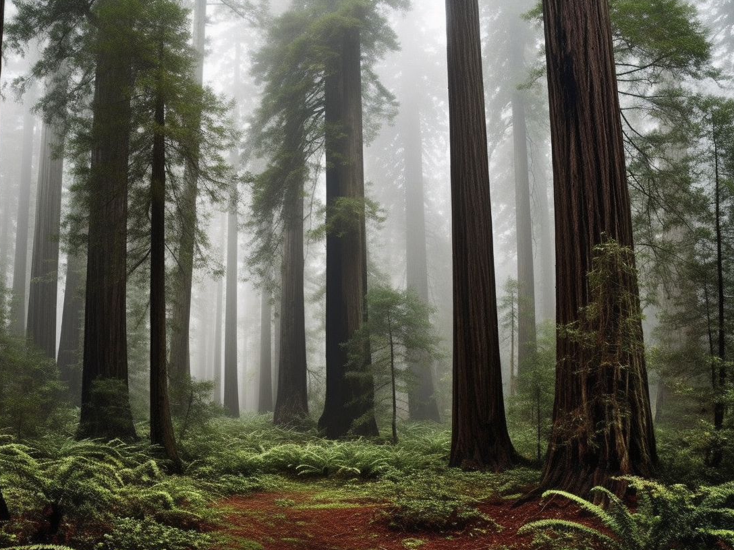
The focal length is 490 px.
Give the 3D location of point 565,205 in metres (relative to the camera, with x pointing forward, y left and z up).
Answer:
(5.18, -2.02, 0.72)

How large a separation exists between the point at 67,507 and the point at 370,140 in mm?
13702

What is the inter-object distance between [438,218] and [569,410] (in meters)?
27.2

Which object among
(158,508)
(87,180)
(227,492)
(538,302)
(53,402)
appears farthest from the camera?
(538,302)

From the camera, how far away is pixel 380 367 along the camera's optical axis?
10.5m

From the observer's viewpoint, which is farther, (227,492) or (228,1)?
(228,1)

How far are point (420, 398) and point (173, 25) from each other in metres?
15.2

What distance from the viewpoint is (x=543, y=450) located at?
8085mm

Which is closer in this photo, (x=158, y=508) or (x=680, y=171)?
(x=158, y=508)

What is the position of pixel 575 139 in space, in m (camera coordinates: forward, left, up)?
(5.15, -2.11, 1.38)

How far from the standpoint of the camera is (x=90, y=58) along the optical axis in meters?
8.57

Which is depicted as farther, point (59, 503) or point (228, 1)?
point (228, 1)

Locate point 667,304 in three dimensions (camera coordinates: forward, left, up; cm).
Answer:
(1277, -746, -73)

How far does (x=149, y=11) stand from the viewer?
6717 mm

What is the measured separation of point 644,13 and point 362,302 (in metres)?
7.34

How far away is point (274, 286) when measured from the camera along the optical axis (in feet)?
44.9

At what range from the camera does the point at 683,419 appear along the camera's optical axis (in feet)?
26.3

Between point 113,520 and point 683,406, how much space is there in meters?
9.77

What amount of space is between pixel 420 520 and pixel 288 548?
1.23 metres

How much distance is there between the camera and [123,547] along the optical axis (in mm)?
3298

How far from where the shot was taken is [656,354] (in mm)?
4793

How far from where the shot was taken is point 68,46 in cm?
876

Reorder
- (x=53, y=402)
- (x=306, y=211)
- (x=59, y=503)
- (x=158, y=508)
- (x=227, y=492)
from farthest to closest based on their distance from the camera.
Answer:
(x=306, y=211), (x=53, y=402), (x=227, y=492), (x=158, y=508), (x=59, y=503)
